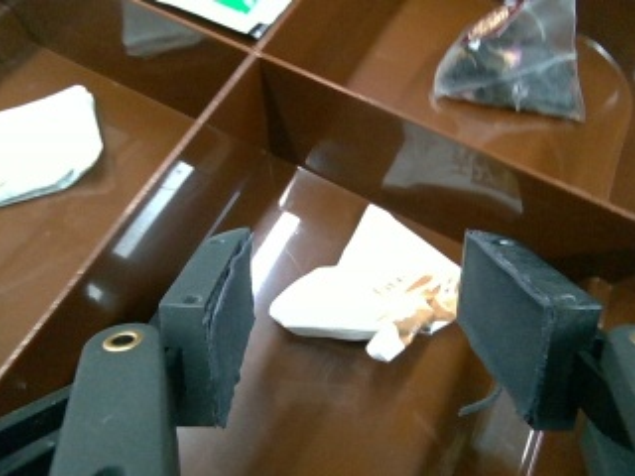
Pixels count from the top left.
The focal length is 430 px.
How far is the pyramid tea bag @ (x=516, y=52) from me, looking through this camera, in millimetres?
approx. 160 millimetres

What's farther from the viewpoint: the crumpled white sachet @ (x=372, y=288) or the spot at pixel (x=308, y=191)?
the spot at pixel (x=308, y=191)

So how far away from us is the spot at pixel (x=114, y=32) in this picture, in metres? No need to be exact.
approx. 0.15 metres

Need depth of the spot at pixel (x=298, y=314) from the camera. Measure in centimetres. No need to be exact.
approx. 13 centimetres

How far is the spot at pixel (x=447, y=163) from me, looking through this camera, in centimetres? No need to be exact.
approx. 12 centimetres

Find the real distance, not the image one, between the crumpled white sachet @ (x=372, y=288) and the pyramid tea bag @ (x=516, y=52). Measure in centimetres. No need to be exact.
approx. 11 centimetres

